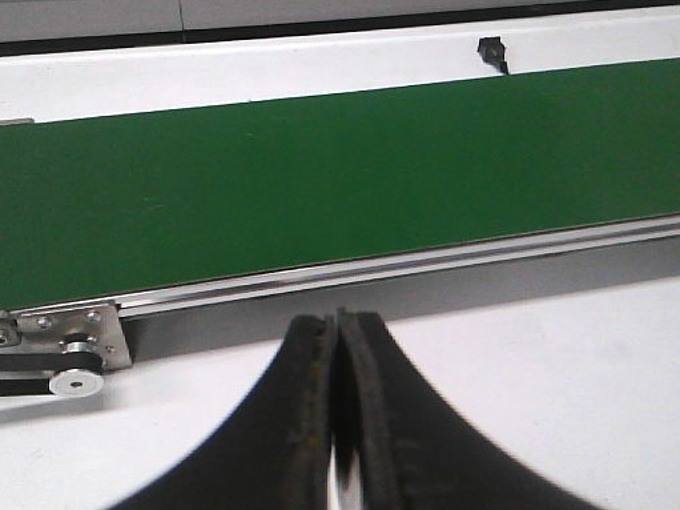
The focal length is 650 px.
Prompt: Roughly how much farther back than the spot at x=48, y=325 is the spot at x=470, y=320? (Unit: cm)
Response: 8.6 centimetres

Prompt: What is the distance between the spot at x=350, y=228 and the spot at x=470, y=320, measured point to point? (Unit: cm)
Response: 11.0 centimetres

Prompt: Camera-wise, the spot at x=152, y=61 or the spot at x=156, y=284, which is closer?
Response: the spot at x=156, y=284

